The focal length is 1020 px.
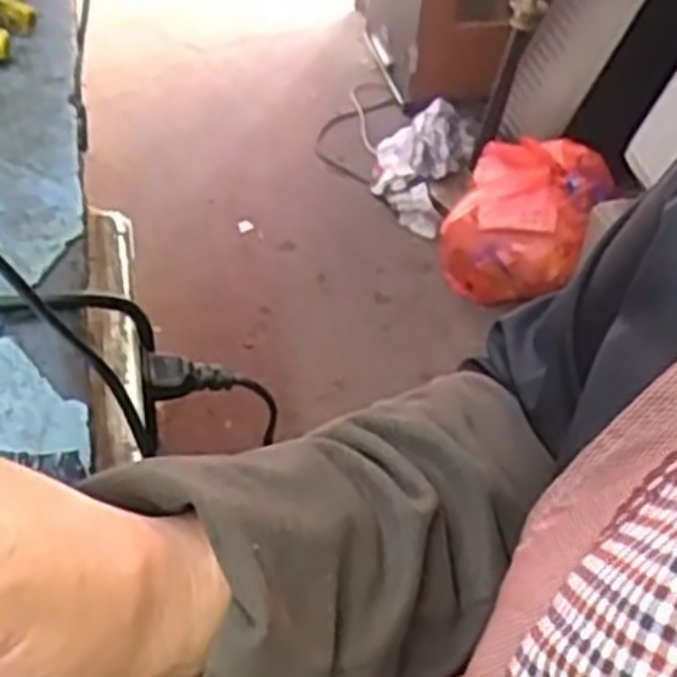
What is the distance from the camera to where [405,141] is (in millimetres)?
2027

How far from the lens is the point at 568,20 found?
1.79 meters

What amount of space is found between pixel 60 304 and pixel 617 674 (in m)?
0.29

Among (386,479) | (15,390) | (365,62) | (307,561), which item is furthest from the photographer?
(365,62)

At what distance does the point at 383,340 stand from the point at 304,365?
169 millimetres

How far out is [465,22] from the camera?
2.19 metres

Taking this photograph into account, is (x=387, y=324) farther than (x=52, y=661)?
Yes

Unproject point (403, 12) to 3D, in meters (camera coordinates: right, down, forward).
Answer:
(0.135, -0.681, 2.180)

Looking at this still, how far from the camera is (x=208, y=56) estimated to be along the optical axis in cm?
242.9

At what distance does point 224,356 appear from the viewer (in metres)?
1.55

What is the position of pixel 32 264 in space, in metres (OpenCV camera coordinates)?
(-0.136, -0.033, 0.448)

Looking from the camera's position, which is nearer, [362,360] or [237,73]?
[362,360]

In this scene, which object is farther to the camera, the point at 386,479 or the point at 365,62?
the point at 365,62

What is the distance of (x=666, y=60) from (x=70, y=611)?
179.8 cm

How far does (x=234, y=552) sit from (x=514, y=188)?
4.887 ft

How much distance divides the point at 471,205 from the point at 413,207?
19.7cm

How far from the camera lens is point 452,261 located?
67.14 inches

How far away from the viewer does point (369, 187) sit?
1.97 metres

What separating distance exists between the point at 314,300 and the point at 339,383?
0.23 meters

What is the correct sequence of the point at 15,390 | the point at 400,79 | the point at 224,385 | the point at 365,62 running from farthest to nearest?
the point at 365,62
the point at 400,79
the point at 224,385
the point at 15,390

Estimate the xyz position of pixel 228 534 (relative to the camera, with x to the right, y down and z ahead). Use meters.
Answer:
(-0.030, 0.054, 0.278)

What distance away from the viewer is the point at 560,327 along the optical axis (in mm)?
406

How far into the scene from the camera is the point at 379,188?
1951 millimetres
